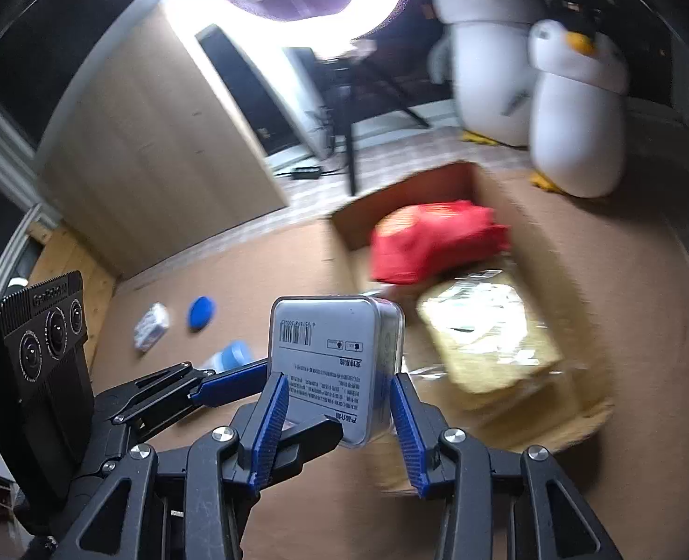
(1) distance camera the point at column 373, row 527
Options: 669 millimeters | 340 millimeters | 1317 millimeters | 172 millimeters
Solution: 172 millimeters
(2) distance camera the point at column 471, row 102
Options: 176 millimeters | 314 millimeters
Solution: 314 millimeters
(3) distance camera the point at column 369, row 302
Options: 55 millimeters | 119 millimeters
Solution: 119 millimeters
